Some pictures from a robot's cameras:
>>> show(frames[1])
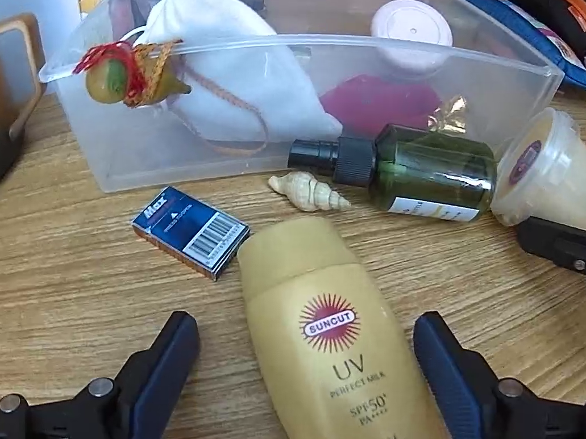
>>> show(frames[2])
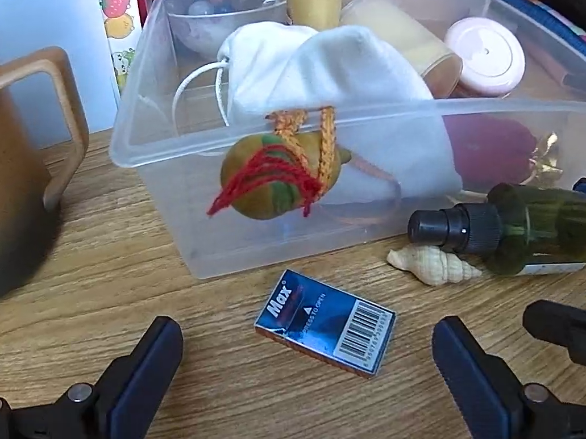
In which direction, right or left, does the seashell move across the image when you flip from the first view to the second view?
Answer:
right
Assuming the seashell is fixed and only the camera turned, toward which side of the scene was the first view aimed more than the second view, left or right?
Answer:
right
